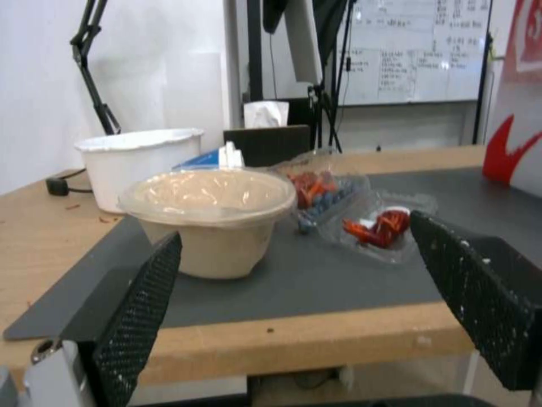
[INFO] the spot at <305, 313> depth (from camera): 9.6 inches
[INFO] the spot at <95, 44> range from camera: 29.7 inches
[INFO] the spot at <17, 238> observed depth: 16.5 inches
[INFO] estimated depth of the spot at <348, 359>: 8.7 inches
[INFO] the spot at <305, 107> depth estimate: 104.4 inches
